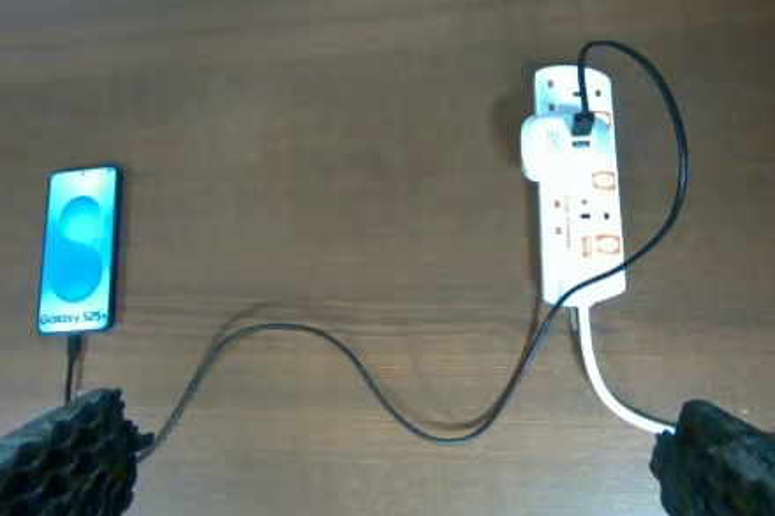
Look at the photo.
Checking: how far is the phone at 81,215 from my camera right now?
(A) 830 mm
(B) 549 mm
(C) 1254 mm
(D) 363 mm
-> B
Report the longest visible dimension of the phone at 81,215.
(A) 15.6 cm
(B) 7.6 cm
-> A
